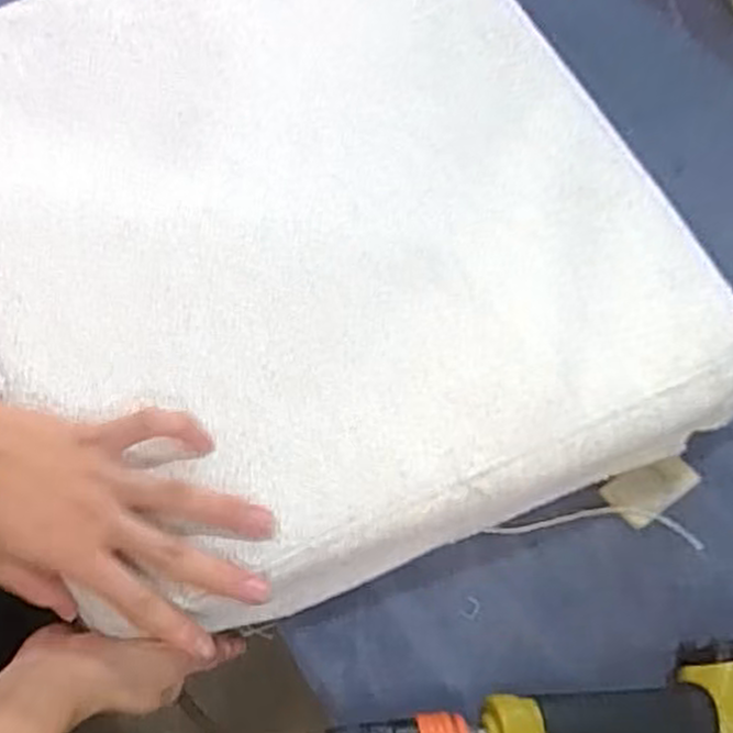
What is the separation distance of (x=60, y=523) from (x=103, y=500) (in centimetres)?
2.5

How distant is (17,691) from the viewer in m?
0.422

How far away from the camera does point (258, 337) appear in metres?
0.490

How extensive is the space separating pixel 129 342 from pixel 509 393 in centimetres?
21.9

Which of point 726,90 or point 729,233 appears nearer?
point 729,233

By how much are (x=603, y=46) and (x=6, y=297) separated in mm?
583

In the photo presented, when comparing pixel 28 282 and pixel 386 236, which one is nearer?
pixel 28 282

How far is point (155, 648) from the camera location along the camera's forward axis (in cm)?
47.4

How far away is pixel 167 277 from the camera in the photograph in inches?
19.62

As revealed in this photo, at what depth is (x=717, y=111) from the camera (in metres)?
0.789

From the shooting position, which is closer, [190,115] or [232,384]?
[232,384]

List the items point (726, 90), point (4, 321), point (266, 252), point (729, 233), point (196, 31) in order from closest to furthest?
1. point (4, 321)
2. point (266, 252)
3. point (196, 31)
4. point (729, 233)
5. point (726, 90)

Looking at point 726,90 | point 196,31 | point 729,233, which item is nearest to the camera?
point 196,31

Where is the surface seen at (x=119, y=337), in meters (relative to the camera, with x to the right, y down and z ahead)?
(-0.147, -0.017, 0.476)

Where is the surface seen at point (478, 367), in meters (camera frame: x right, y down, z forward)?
(0.058, 0.003, 0.504)

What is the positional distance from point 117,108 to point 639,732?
0.493 metres

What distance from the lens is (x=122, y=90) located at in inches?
21.86

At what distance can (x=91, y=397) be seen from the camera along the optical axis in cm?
45.7

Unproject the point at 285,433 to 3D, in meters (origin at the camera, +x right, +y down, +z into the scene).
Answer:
(-0.048, 0.039, 0.467)

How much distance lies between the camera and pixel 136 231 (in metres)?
0.507

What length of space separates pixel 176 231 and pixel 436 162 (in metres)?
0.174

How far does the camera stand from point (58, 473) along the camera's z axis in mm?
404

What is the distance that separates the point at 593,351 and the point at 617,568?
0.480ft
